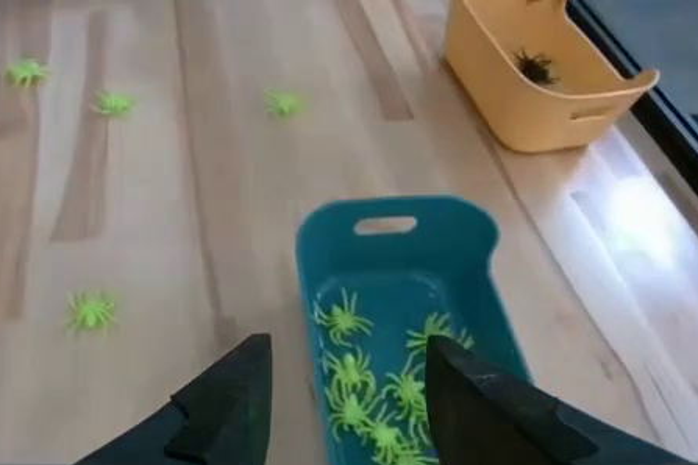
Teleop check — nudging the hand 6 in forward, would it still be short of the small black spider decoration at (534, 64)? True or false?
true
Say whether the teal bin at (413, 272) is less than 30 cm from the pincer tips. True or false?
true
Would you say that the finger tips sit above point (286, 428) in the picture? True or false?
true
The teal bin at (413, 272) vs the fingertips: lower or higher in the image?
higher
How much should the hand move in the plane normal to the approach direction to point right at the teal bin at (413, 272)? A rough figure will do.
5 cm to the right, 4 cm down
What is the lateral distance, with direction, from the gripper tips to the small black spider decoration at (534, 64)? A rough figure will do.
17 cm to the right
